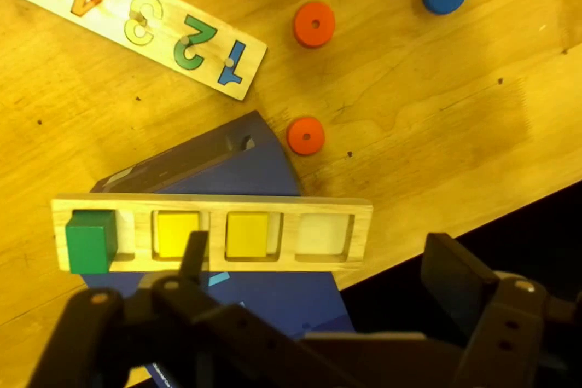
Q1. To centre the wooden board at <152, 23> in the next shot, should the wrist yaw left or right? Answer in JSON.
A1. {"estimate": "left"}

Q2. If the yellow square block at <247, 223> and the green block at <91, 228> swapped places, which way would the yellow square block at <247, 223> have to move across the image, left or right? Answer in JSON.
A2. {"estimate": "left"}

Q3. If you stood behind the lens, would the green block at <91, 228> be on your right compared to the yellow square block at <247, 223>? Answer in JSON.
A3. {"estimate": "no"}

